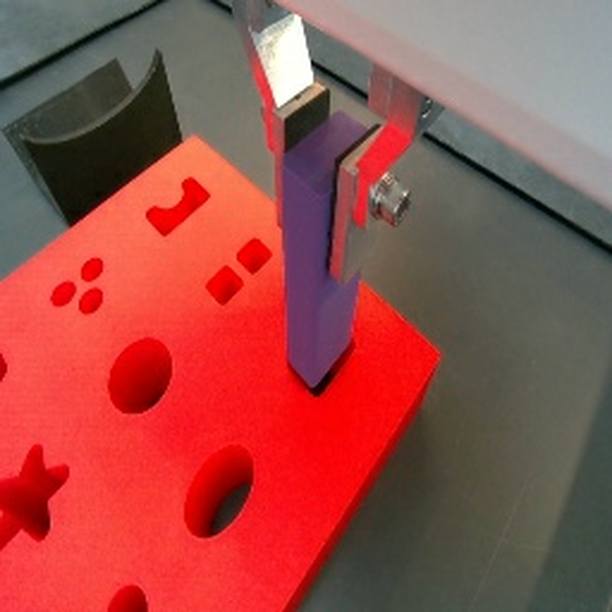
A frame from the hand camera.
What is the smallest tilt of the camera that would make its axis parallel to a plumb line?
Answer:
Approximately 36 deg.
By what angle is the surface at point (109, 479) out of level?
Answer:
Approximately 0 deg.
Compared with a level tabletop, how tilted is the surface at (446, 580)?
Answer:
Approximately 0 deg.
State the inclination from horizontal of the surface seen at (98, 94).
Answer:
Approximately 45 deg.
